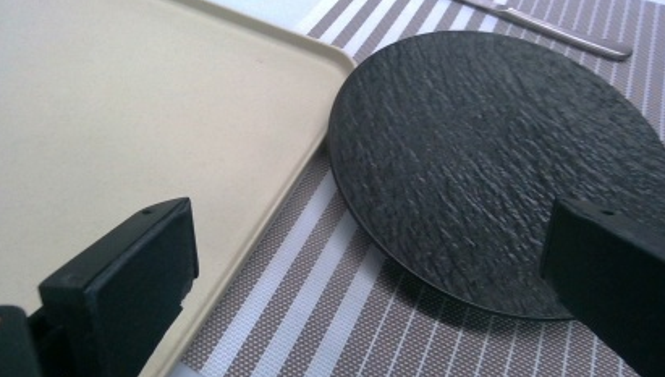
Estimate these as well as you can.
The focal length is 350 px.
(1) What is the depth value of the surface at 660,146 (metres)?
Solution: Around 0.223 metres.
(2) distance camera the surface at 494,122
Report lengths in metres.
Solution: I'd say 0.237 metres.
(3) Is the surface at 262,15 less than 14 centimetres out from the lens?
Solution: No.
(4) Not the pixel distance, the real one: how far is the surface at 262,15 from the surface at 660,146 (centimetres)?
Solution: It comes to 30.9 centimetres.
